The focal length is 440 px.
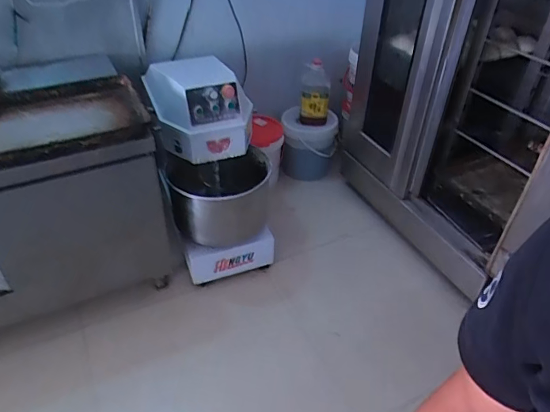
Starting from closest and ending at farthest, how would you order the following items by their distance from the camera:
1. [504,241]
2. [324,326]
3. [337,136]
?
[504,241]
[324,326]
[337,136]

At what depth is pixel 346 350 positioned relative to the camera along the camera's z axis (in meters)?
1.900

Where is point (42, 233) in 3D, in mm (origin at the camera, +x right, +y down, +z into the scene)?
(-792, 95, 1466)

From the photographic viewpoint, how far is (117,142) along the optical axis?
4.444 feet

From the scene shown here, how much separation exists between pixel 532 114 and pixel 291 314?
1276 millimetres

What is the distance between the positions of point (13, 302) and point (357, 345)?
136.2cm

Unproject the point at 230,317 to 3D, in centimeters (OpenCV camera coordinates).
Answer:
(-19.9, 49.1, 193.4)

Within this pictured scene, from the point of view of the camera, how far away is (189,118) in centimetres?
161.8

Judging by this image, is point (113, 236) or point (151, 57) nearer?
point (113, 236)

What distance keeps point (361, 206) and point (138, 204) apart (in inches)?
45.80

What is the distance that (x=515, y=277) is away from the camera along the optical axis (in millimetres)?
312

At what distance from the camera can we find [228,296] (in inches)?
76.04

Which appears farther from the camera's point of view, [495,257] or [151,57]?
[151,57]

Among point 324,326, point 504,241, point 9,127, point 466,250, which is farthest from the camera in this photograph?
point 324,326

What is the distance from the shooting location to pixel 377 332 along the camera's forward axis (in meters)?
1.902

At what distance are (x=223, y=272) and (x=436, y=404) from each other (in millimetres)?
1465

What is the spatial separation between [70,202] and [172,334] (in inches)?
28.97

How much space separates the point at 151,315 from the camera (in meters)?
1.827

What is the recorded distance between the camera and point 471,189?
1.747 meters

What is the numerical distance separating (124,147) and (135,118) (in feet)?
0.736

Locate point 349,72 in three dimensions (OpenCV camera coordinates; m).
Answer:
(0.372, -0.671, 2.236)

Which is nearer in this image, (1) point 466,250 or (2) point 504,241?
(2) point 504,241

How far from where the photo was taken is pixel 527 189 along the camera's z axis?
133.5 cm
